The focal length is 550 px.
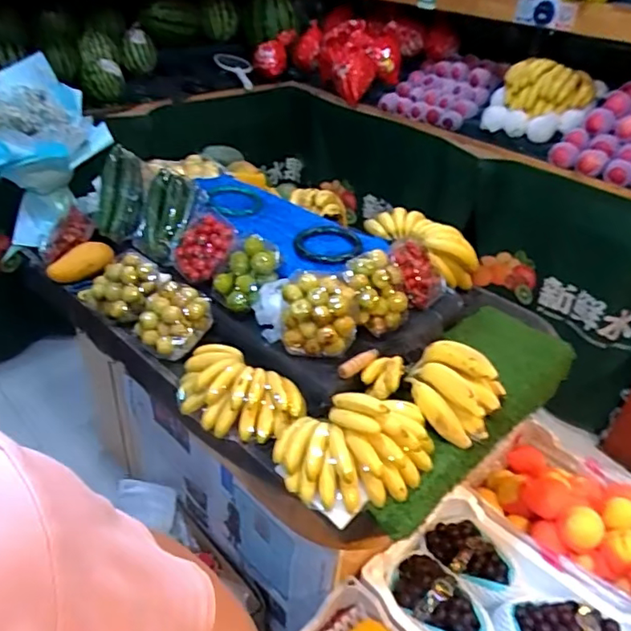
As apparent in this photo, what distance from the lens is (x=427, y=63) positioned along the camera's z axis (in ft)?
8.689

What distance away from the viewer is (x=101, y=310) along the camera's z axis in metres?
1.202

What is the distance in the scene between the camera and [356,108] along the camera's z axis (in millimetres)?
2684

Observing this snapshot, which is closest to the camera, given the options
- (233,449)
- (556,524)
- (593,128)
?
(233,449)

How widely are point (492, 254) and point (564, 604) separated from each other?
5.064 ft

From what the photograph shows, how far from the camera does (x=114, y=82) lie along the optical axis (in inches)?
100.74

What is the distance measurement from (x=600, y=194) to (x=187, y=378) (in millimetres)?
1660

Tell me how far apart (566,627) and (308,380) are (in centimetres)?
71.9

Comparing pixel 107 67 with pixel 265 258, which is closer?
pixel 265 258

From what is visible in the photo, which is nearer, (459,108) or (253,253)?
(253,253)

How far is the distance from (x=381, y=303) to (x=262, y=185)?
0.685 metres

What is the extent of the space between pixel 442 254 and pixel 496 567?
2.379 ft

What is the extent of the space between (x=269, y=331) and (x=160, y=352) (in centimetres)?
22.4

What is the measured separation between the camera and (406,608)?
1162 millimetres

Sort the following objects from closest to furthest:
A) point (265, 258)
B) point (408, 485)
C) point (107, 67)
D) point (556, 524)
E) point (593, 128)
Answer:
point (408, 485)
point (265, 258)
point (556, 524)
point (593, 128)
point (107, 67)

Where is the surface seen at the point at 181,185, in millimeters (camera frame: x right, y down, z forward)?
(-319, -309, 1321)

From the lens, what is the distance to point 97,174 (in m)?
1.548

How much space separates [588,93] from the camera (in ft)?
6.850

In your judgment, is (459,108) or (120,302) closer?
(120,302)

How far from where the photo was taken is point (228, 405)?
0.958 metres

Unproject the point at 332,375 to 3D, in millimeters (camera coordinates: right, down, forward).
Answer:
(32, 109, 1011)

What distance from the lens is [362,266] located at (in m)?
1.070

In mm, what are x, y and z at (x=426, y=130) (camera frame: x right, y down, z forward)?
(492, -818, 2447)
